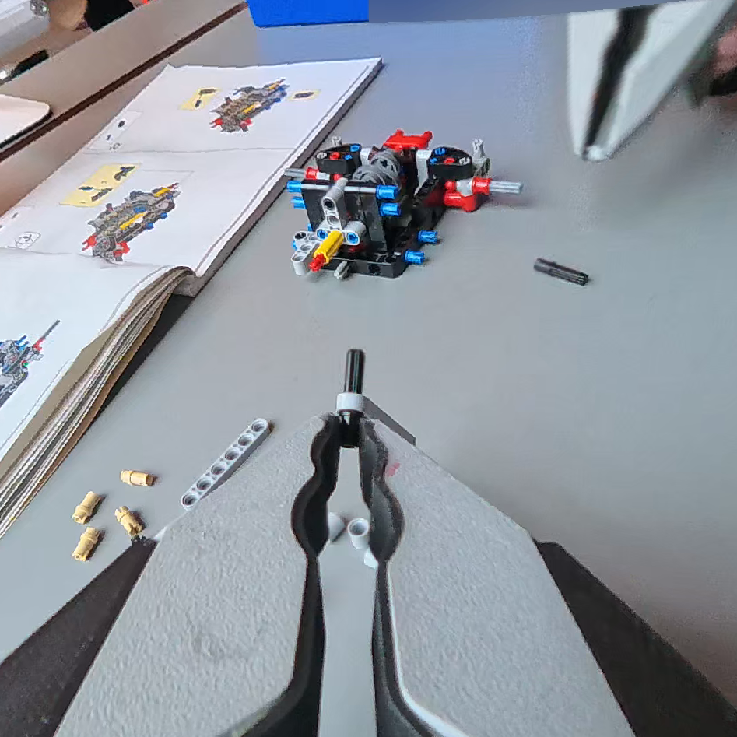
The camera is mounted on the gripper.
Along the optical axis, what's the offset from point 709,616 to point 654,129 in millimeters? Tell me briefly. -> The additional distance from the camera to point 654,129, beyond point 709,616, is 197 mm.
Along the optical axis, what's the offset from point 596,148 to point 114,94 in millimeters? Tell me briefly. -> The additional distance from the camera to point 114,94, beyond point 596,148, is 322 mm.
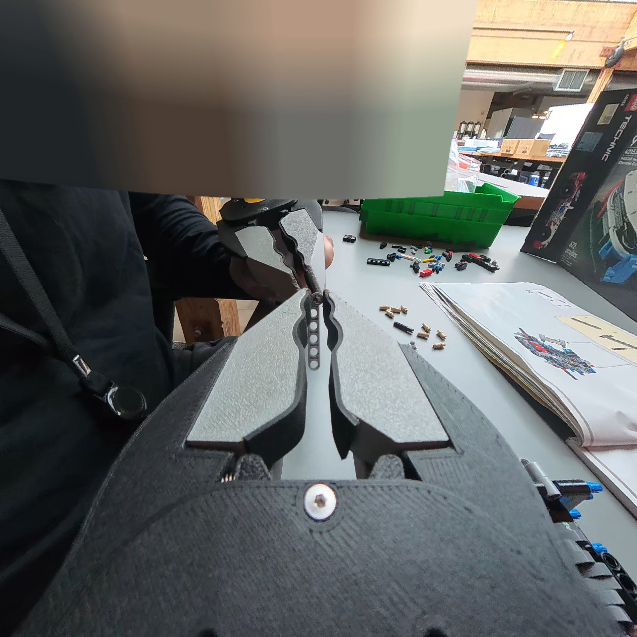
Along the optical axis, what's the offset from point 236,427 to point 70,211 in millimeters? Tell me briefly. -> The additional distance from the camera to point 70,211, beyond point 236,427, is 131 mm.
